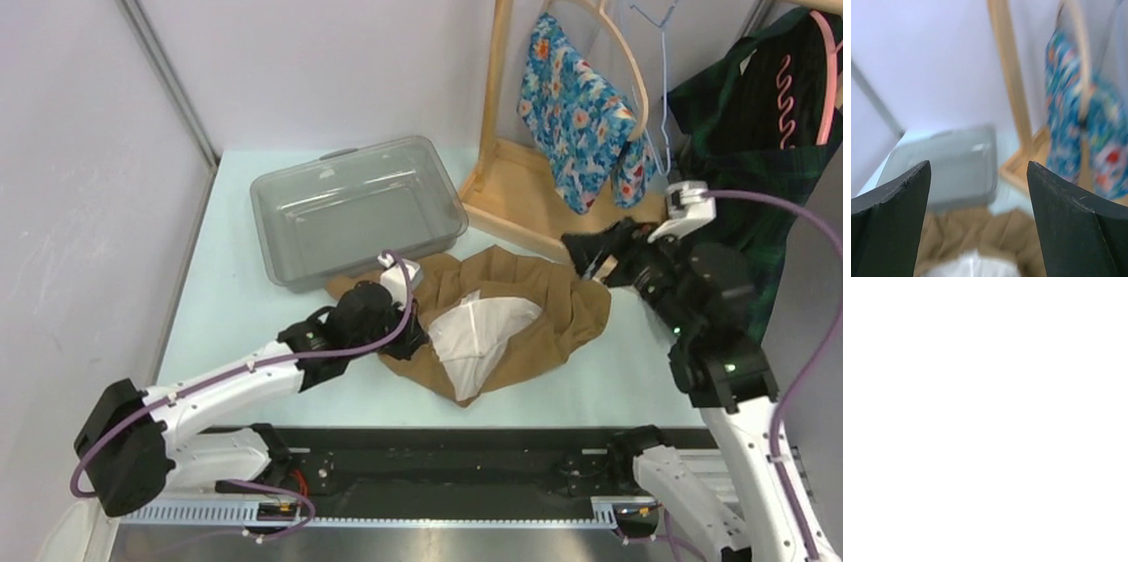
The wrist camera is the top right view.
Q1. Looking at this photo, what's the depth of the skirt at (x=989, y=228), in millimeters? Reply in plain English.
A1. The depth of the skirt at (x=989, y=228) is 574mm.

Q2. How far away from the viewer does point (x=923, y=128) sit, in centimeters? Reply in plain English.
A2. Point (x=923, y=128) sits 104.5cm from the camera.

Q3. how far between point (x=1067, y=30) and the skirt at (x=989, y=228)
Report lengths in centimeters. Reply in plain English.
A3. Point (x=1067, y=30) and the skirt at (x=989, y=228) sit about 52.5cm from each other.

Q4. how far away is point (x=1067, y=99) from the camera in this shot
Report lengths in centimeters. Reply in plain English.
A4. Seen from the camera, point (x=1067, y=99) lies at a depth of 28.2cm.

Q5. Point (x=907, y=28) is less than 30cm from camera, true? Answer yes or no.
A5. No.

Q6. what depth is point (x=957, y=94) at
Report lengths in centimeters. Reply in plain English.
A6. Measured from the camera, point (x=957, y=94) is 82.3cm away.

